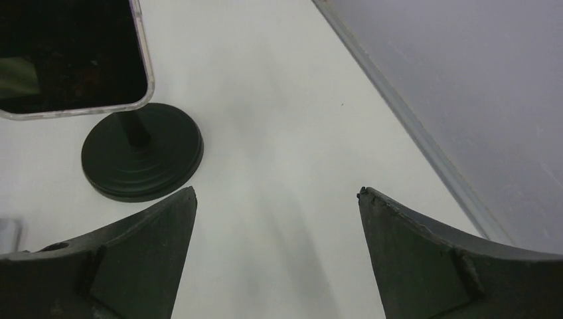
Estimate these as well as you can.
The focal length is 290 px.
Operator: If someone blew on the stand located at <143, 144> from the side facing the middle of the photo, which way would it drift in the image, right or left?
A) left
B) right
Robot: A)
Operator: Are both of these false from the camera's view: 'the phone located at <77, 69> is right of the gripper' and 'the gripper is left of the phone located at <77, 69>'?
A) yes
B) no
Robot: A)
